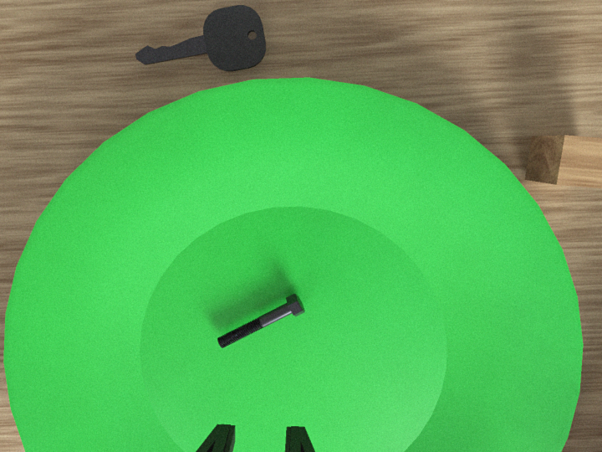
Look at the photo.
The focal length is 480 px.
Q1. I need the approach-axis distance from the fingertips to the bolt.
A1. 65 millimetres

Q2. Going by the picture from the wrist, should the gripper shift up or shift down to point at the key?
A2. Up

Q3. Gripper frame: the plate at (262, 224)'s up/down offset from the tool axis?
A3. Up 59 millimetres

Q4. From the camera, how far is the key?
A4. 214 millimetres

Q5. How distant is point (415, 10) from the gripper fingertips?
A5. 189 millimetres

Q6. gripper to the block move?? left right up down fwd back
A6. Right 124 millimetres / up 91 millimetres / forward 51 millimetres

